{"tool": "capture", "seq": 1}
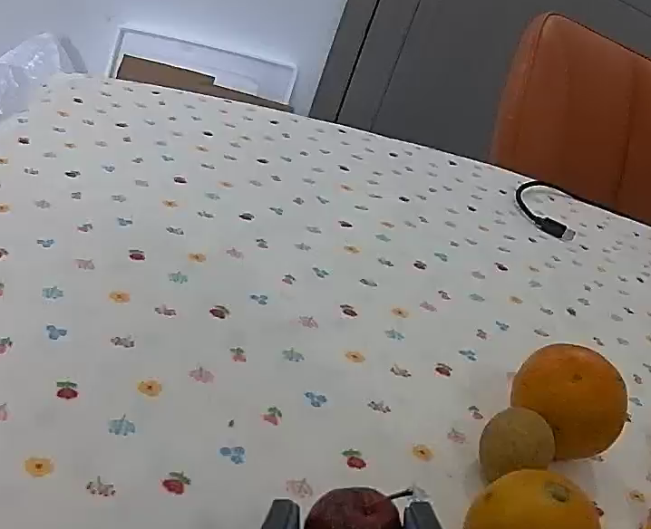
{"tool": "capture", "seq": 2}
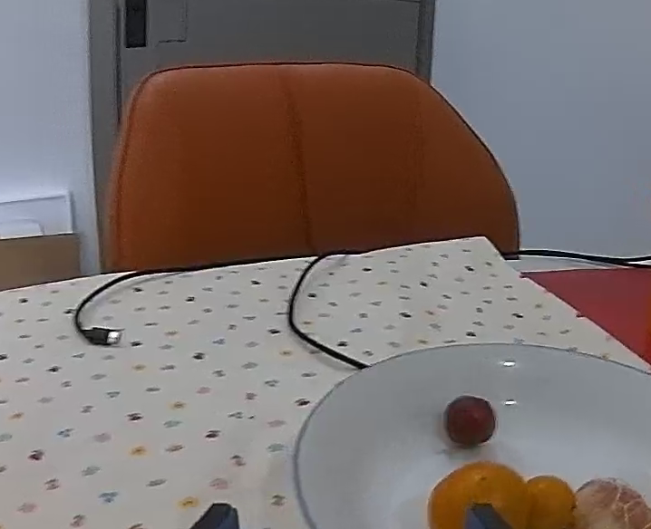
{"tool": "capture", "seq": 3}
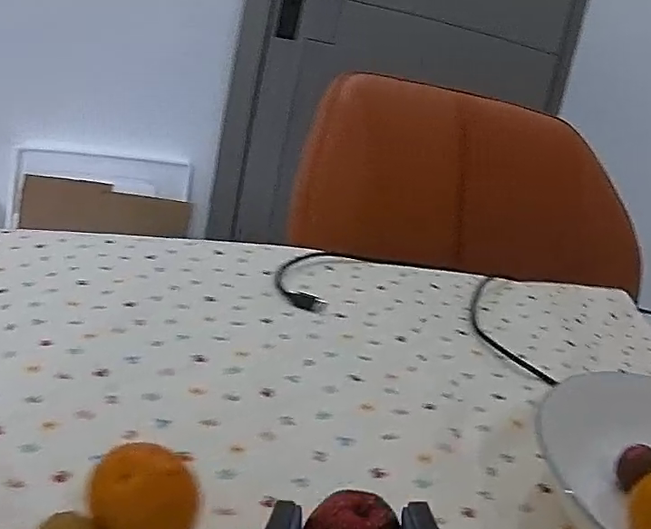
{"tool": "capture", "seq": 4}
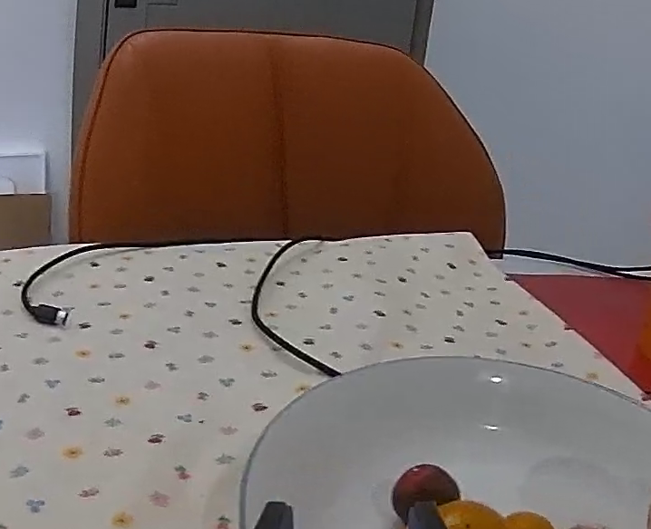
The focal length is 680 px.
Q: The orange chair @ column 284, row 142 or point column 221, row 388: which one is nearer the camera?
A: Point column 221, row 388, it seems.
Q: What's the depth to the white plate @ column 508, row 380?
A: 29.2 centimeters from the camera.
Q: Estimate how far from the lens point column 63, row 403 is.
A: Its depth is about 29.4 centimeters.
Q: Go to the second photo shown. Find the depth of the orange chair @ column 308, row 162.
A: 73.3 centimeters or so.
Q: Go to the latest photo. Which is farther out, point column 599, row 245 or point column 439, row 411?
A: Point column 599, row 245, it's more distant.
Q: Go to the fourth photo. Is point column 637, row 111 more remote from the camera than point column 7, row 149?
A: No
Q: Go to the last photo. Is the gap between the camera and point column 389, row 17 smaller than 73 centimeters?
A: No
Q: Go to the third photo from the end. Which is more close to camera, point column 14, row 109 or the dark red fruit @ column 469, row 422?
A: The dark red fruit @ column 469, row 422 sits closer.
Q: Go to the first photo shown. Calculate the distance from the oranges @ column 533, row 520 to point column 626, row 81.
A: About 70.3 centimeters, straight-line.
